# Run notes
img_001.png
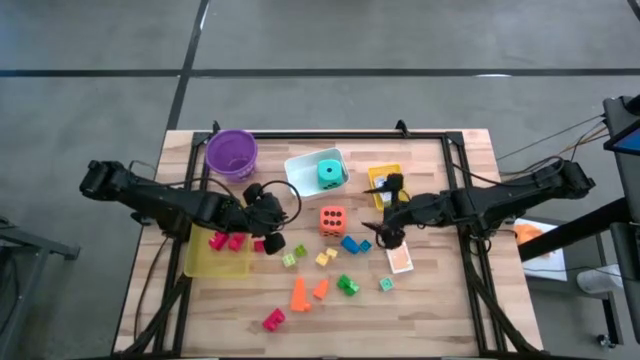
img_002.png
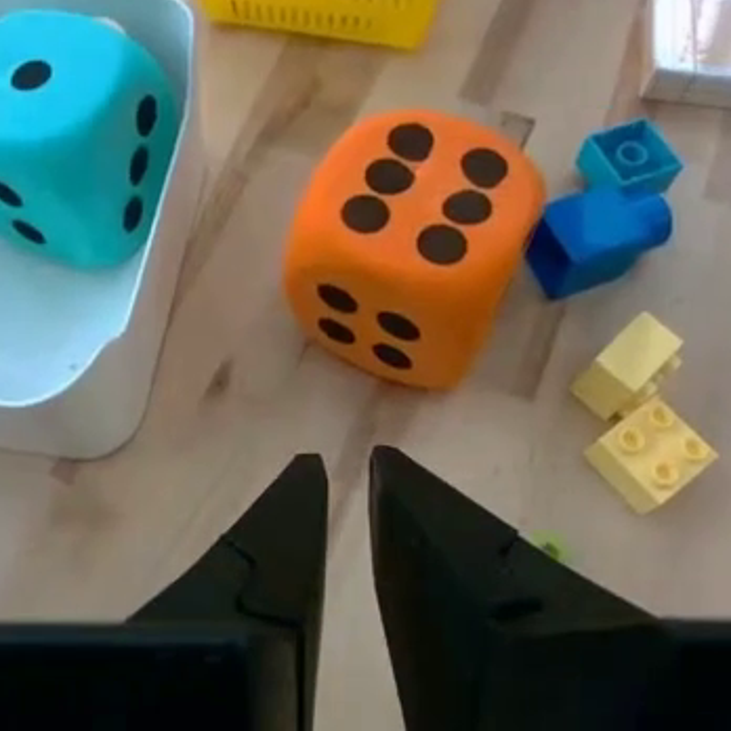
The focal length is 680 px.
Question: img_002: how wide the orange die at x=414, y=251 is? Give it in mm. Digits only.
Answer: 75

